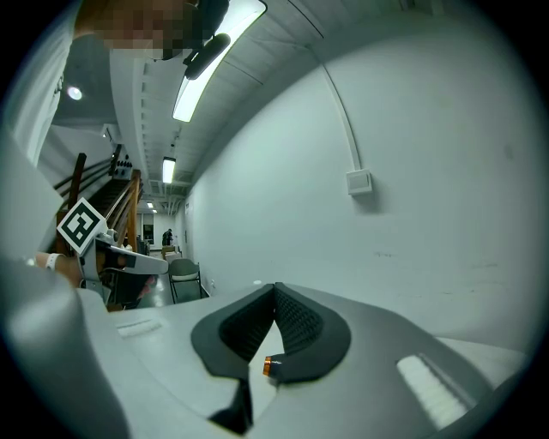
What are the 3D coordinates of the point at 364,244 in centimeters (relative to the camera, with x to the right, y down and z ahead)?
(33.9, 10.1, 42.0)

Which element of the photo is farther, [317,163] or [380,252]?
[317,163]

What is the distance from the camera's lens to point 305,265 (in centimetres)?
60.1

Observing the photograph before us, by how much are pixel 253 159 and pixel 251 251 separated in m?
0.702

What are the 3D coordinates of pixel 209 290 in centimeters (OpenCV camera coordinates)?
(-99.5, 112.5, 173.9)

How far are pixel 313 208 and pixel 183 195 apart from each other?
13.557ft

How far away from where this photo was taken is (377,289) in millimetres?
366

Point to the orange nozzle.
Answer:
(268,366)

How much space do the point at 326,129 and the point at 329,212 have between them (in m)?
0.410

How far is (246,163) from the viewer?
3.353ft

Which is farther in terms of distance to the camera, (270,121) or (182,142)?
(182,142)

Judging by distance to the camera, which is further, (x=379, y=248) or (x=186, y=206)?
(x=186, y=206)

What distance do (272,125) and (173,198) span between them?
163.87 inches

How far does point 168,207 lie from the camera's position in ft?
12.201

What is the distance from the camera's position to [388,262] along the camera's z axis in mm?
354

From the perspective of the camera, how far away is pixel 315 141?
0.579m

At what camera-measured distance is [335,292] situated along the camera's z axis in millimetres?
480

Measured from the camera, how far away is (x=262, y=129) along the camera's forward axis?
2.939ft
